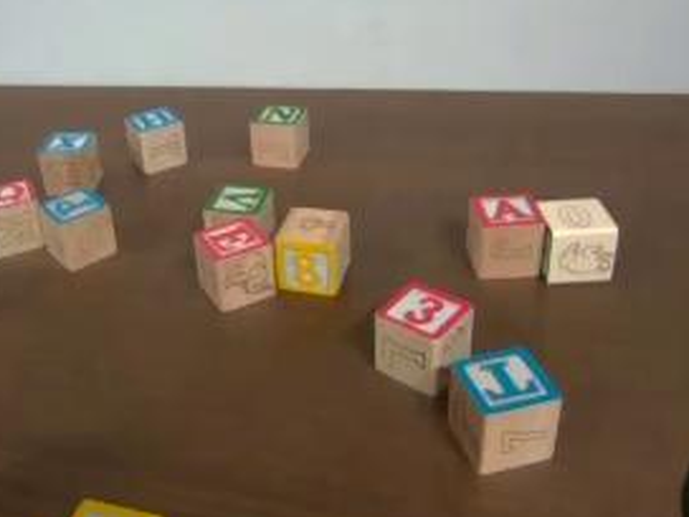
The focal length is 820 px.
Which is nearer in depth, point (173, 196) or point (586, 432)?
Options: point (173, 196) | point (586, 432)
point (586, 432)
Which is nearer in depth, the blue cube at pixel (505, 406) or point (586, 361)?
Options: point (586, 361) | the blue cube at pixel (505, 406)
the blue cube at pixel (505, 406)
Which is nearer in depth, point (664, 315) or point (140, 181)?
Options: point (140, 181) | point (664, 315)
point (664, 315)
